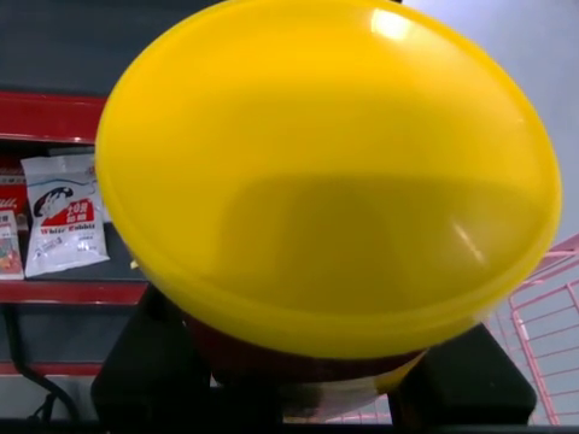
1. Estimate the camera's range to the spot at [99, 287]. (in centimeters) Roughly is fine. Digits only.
65
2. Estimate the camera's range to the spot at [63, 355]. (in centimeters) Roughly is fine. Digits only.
94
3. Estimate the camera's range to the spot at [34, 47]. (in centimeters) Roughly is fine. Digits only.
34
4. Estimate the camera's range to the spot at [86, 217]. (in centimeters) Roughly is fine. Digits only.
66
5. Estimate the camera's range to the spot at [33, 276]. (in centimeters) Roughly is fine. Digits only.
63
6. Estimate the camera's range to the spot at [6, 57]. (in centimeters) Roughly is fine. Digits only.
33
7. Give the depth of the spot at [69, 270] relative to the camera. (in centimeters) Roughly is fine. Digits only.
65
